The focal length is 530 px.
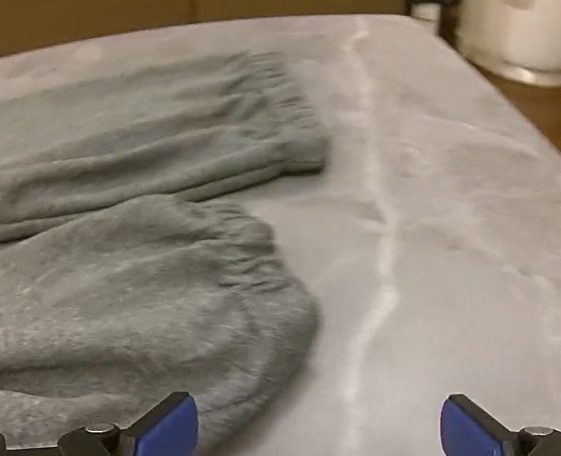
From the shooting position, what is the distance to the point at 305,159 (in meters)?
0.318

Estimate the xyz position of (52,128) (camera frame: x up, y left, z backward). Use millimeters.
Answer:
(79, 172, -373)

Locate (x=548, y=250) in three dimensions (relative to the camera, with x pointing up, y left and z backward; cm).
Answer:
(-1.0, -14.8, -26.9)

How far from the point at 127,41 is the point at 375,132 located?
0.298 meters

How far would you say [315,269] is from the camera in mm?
259

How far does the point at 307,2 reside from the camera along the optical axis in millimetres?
1271

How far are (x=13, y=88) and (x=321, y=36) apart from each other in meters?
0.308

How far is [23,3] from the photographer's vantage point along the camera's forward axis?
3.830ft

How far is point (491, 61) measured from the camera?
1465mm

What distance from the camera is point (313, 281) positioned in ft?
0.829

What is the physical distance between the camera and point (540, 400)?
195 millimetres

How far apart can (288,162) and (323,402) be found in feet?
0.520

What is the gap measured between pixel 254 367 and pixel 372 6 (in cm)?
128.9

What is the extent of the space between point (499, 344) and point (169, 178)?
0.197m

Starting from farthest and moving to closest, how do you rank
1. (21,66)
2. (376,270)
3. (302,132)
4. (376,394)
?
(21,66), (302,132), (376,270), (376,394)

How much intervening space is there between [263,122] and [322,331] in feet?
0.559

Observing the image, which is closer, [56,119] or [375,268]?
[375,268]

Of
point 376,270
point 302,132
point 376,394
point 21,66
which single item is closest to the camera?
point 376,394

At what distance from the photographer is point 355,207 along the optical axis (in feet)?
0.982

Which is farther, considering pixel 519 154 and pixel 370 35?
pixel 370 35

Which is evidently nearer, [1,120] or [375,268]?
[375,268]

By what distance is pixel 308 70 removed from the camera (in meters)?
0.456

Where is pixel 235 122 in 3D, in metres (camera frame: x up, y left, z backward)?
(0.071, 0.031, -0.355)
